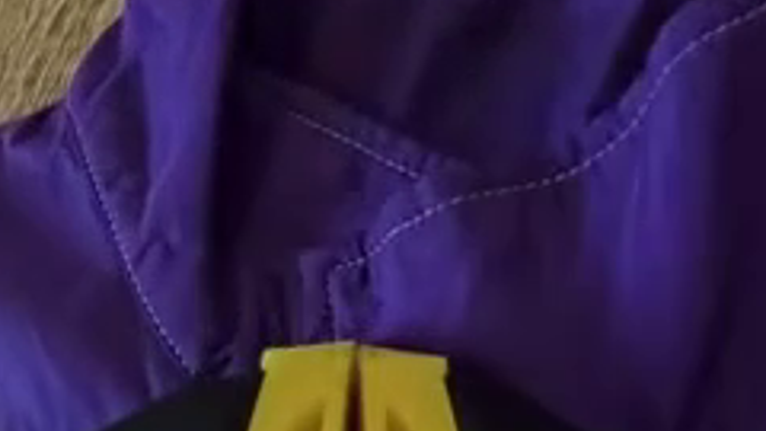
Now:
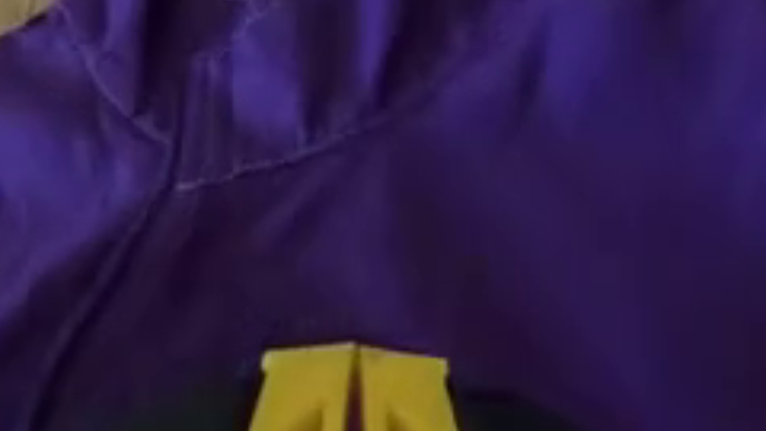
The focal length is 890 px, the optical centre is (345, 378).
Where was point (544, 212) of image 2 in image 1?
out of view
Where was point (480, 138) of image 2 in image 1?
out of view
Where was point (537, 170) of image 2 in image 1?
out of view
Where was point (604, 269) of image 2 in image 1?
out of view
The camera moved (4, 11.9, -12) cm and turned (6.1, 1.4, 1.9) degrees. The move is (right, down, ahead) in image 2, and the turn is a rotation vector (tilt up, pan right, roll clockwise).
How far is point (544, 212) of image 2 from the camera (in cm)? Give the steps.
In image 1: out of view, so can't triangulate
Depth by eye: about 23.2 cm
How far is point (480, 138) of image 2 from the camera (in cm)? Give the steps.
In image 1: out of view, so can't triangulate
Depth by eye: about 25.1 cm
